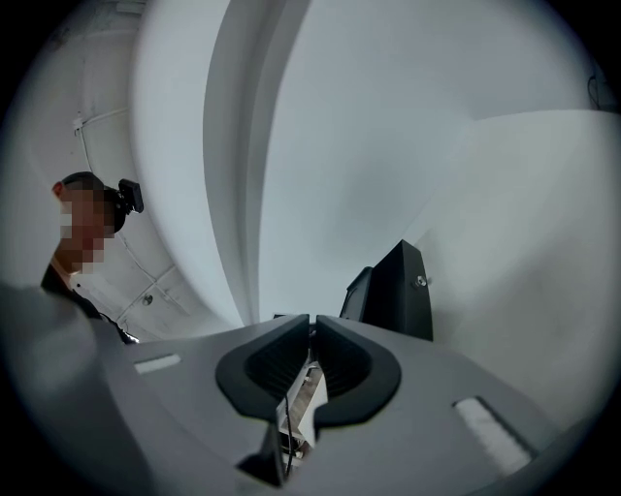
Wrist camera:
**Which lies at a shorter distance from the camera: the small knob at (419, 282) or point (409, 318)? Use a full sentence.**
Depth-wise, of the small knob at (419, 282) and point (409, 318), the nearer is point (409, 318).

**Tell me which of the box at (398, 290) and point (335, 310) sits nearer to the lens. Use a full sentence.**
Comparing the box at (398, 290) and point (335, 310), the smaller distance from the camera belongs to the box at (398, 290).

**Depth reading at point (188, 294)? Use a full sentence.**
In camera coordinates, point (188, 294) has a depth of 243 centimetres.

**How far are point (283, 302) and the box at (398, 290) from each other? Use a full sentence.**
Taking depth into account, point (283, 302) and the box at (398, 290) are 98 centimetres apart.

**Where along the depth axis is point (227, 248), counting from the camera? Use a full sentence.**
The picture puts point (227, 248) at a depth of 74 centimetres.

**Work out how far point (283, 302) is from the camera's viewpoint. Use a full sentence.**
From the viewpoint of this photo, point (283, 302) is 105 centimetres away.

